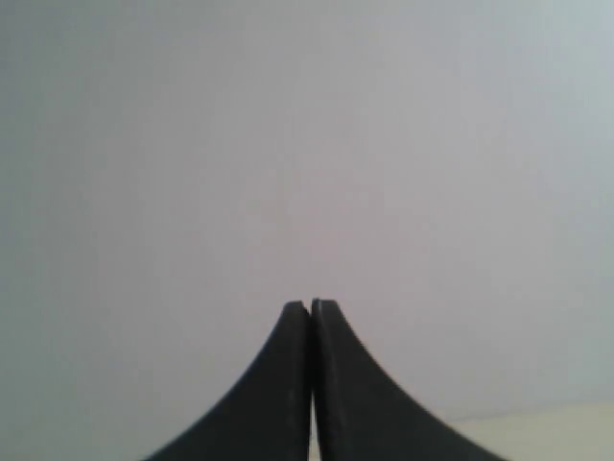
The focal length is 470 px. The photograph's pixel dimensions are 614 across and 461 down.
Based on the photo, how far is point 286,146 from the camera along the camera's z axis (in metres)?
0.669

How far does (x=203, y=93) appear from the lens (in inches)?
25.51

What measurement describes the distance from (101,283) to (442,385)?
53.1cm

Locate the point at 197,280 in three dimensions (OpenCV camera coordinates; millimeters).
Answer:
(-154, 102, 674)

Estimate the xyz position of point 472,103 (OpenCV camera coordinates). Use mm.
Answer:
(245, -155, 696)

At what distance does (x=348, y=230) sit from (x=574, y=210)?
1.172 ft

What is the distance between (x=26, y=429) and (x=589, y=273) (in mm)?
870

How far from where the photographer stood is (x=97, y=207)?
0.646m

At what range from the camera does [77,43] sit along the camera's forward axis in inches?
24.42

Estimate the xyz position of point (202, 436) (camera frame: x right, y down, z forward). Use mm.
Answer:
(-14, 31, 64)

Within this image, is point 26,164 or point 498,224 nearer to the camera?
point 26,164

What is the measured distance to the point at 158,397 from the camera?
0.684 metres

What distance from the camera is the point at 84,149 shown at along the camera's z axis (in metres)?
0.636

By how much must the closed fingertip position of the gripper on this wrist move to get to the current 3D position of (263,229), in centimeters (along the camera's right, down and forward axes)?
(-6.2, -0.3, 55.8)

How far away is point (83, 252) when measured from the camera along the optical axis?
649 mm

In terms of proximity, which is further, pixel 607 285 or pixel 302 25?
pixel 607 285

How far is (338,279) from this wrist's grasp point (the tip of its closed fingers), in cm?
59.0

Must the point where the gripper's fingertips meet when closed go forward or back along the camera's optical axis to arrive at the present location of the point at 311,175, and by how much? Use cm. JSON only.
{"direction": "forward", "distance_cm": 55.8}

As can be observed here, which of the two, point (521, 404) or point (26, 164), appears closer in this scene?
point (26, 164)

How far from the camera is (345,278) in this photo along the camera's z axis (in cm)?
70.4

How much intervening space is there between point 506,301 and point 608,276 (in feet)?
0.580

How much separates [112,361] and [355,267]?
370mm

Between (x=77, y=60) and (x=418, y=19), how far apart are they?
0.468 meters

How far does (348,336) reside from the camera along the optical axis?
96mm

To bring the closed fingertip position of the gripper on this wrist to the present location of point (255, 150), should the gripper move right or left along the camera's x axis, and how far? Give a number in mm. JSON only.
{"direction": "left", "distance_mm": 72}
